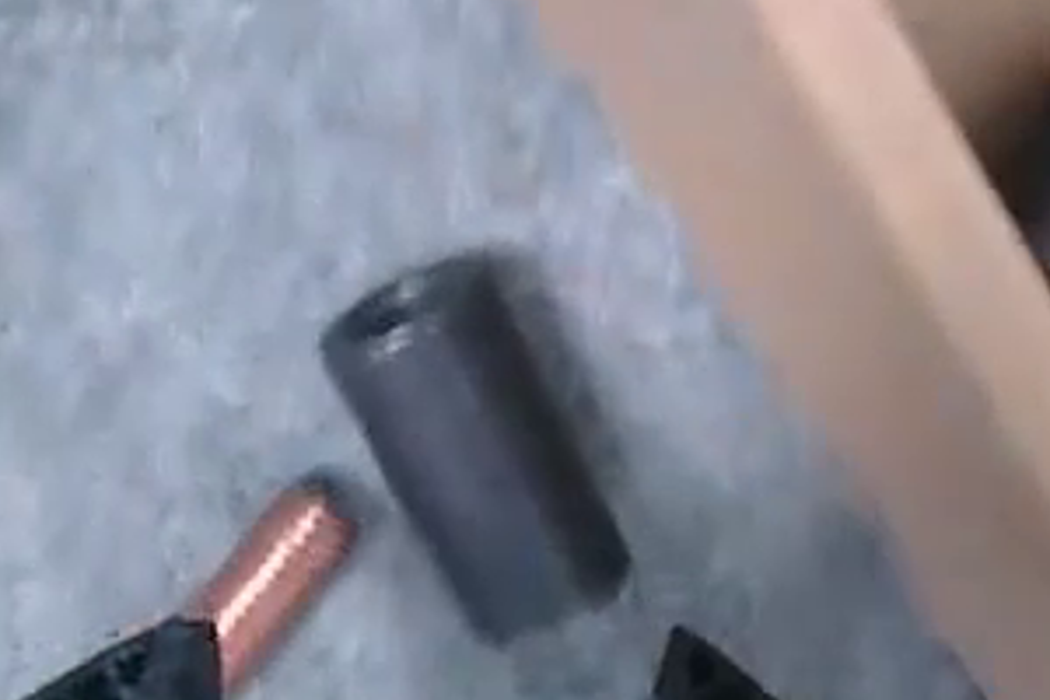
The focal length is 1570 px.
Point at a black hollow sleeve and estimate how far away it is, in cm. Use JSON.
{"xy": [428, 358], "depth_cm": 14.2}
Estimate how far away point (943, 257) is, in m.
0.089
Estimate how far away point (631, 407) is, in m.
0.163
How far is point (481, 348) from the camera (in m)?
0.143
